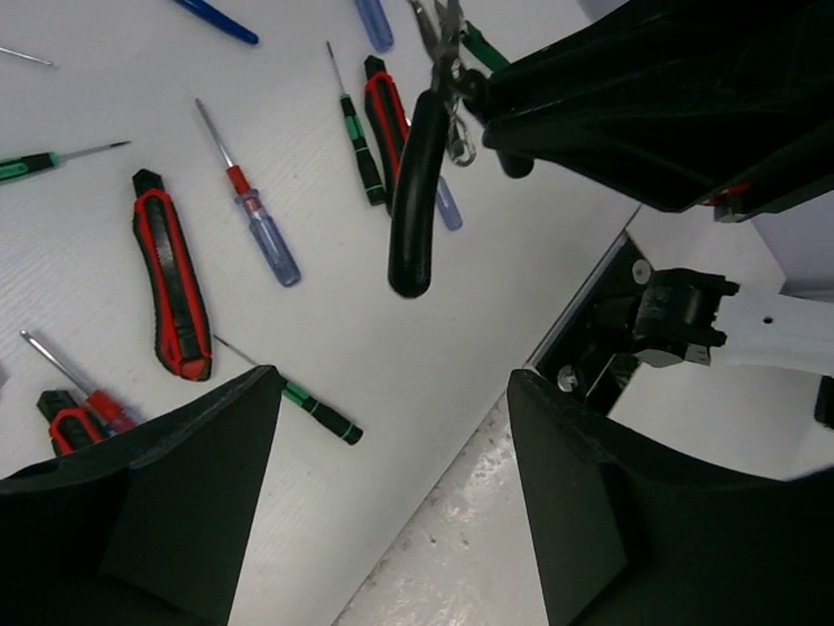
Swinging the camera left or right: which one points it more away from the blue-handled screwdriver @ column 265, row 231?
Options: left | right
right
Which side of the red-and-black utility knife @ column 184, row 335, right or left as the camera sees it, would you poke so that it slides farther from the green-handled pliers @ column 473, row 39?
Options: left | right
right
A speaker who always confuses left and right asks for 'the left one' of the green-handled pliers @ column 473, row 39 and the red-and-black utility knife @ column 184, row 335 in this picture. Which do they actually want, the red-and-black utility knife @ column 184, row 335 or the green-handled pliers @ column 473, row 39?
Options: the red-and-black utility knife | the green-handled pliers
the green-handled pliers
Say the blue-handled screwdriver @ column 265, row 231 is blown leftward. Does it drift toward the edge or the middle of the image?
Options: the edge | the middle
the edge
Is the claim 'the blue-handled pliers @ column 222, row 22 is not on the left side of the photo' correct?
Options: no | yes
no
